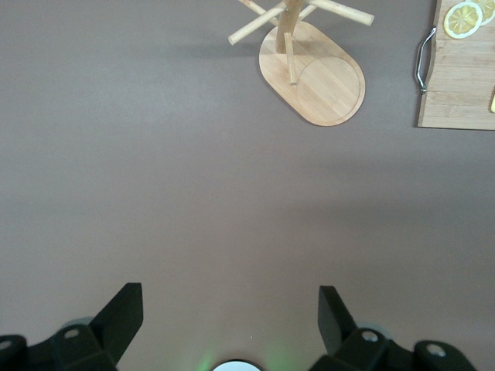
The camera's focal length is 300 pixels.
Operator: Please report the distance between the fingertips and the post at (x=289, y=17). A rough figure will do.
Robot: 35cm
